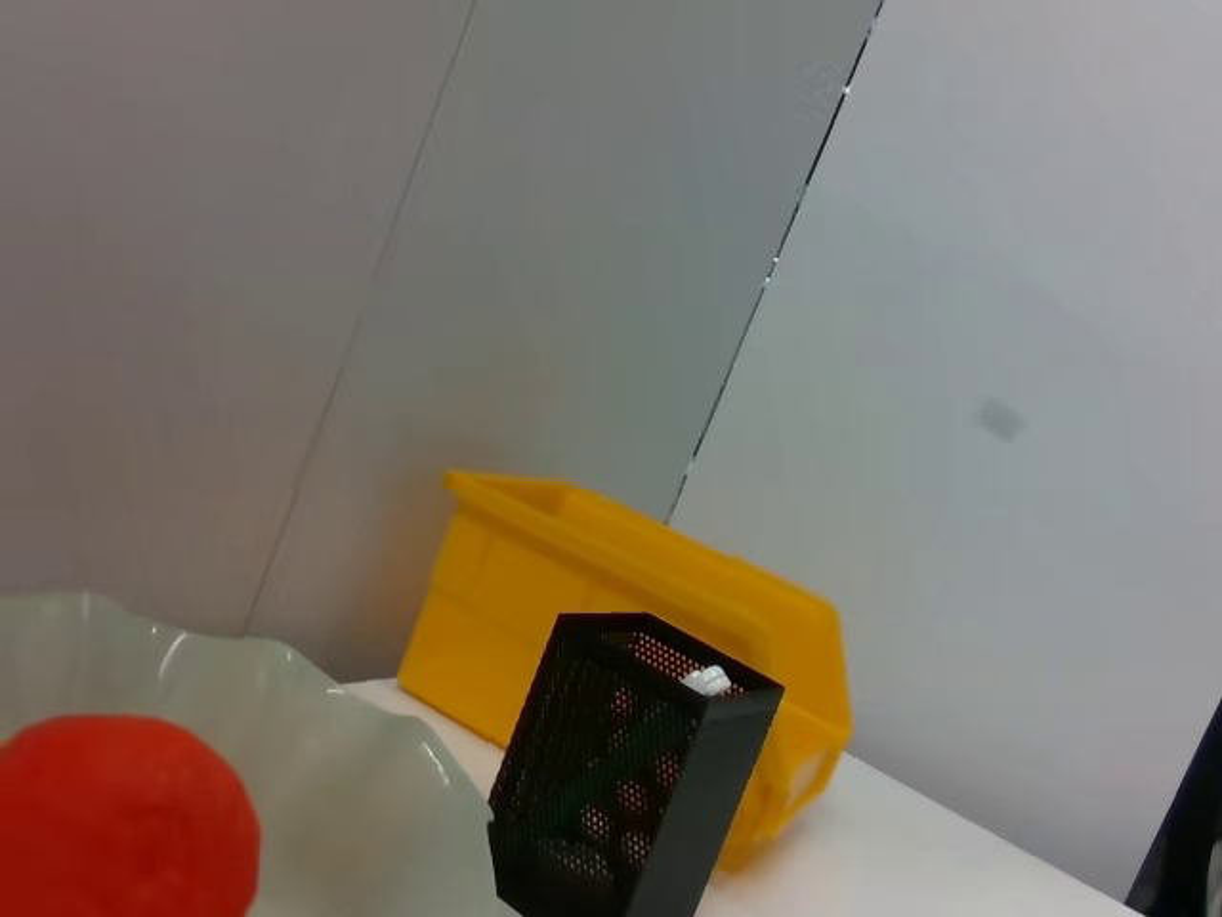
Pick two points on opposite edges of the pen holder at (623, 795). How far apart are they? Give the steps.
Physical size ≈ 9.4 cm
Edge pixels: (513, 735), (730, 823)
Size in pixels = √((730 - 513)² + (823 - 735)²) = 234 px
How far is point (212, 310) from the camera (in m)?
0.484
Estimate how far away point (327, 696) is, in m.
0.437
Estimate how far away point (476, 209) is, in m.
0.595
